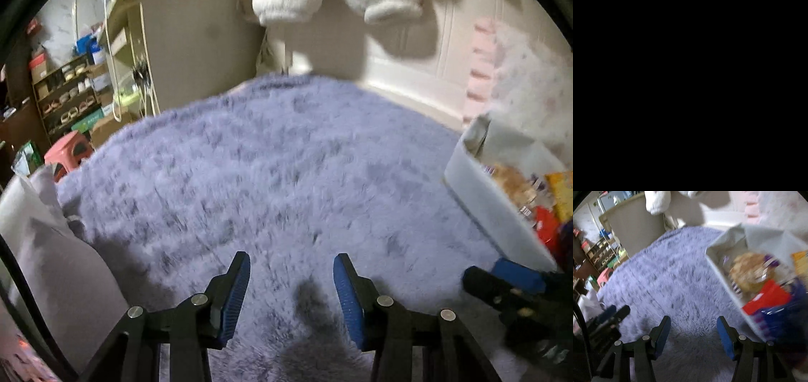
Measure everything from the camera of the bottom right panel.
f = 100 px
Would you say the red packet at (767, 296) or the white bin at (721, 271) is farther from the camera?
the white bin
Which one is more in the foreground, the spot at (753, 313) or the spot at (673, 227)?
the spot at (753, 313)
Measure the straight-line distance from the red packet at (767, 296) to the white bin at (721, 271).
7.7 cm
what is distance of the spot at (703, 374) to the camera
10.8 cm
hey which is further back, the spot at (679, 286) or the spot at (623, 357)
the spot at (679, 286)
